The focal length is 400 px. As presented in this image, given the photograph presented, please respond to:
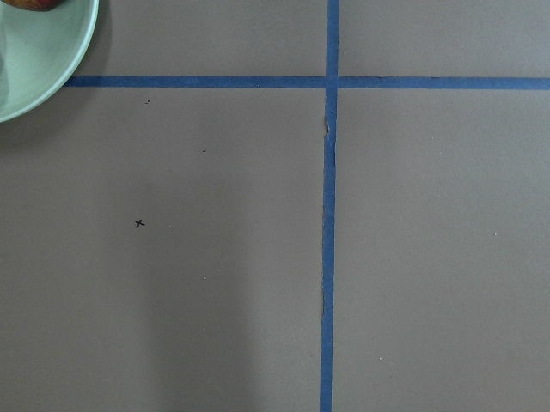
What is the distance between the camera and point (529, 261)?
13.37 inches

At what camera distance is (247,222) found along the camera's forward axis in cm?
34.5

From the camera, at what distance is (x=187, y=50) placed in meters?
0.342

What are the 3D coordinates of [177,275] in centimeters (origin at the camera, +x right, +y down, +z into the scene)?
(-8.6, 6.2, 34.8)

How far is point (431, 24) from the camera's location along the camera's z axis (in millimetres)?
336

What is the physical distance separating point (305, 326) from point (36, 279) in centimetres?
24.1

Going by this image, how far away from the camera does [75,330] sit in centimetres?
35.2

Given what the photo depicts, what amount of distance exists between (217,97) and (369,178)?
0.149m

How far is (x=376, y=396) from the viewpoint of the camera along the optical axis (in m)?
0.346

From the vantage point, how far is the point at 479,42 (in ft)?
1.101

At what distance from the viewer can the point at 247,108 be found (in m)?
0.342

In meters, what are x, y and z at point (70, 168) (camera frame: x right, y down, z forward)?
(-0.180, -0.032, 0.348)

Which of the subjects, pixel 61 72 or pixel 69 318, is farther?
pixel 69 318

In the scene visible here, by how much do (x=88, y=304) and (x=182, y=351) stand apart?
0.307ft

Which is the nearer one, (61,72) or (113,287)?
(61,72)

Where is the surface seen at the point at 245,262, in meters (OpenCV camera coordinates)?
(-0.027, 0.050, 0.346)

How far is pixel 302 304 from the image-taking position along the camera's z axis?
34.6 cm

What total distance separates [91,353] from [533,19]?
1.571ft

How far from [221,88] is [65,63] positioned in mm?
126

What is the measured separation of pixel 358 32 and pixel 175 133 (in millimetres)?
179
